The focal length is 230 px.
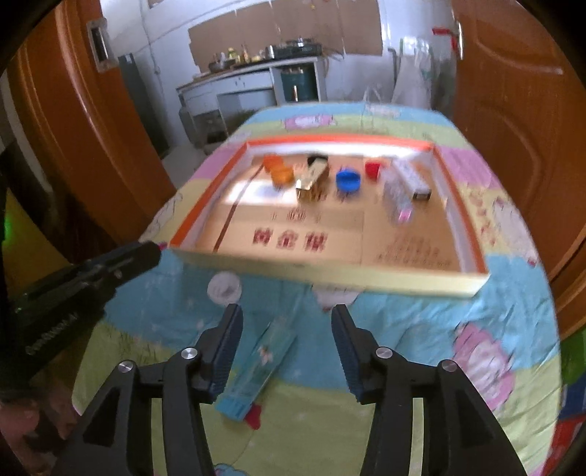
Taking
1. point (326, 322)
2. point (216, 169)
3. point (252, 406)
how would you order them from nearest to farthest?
point (252, 406) → point (326, 322) → point (216, 169)

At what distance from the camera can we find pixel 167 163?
6.860 ft

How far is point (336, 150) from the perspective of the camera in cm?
31.2

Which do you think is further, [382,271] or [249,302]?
[249,302]

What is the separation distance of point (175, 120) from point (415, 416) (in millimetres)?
3009

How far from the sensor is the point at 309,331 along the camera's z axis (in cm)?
16.6

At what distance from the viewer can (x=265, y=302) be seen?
0.616 ft

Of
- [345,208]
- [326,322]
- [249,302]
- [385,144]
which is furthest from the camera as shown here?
[385,144]

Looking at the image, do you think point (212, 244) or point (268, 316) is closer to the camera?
point (268, 316)

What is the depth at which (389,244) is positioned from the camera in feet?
0.659

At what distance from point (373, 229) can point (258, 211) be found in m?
0.126

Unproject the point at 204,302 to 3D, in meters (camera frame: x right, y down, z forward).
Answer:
(-0.079, 0.048, 0.198)

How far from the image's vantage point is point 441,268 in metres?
0.175

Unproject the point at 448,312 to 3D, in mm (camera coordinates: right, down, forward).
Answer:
(131, 51, 147)

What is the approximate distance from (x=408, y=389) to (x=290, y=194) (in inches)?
9.23

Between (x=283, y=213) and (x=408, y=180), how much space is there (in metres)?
0.156

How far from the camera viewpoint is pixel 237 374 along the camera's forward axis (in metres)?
0.146

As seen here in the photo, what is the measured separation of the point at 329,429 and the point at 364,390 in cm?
9.2

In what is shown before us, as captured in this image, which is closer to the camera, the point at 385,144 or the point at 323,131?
the point at 385,144

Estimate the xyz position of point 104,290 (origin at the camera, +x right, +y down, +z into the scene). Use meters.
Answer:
(-0.095, 0.020, 0.086)

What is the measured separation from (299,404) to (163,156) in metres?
2.930

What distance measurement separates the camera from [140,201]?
27.6 cm

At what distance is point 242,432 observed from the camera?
0.123 metres
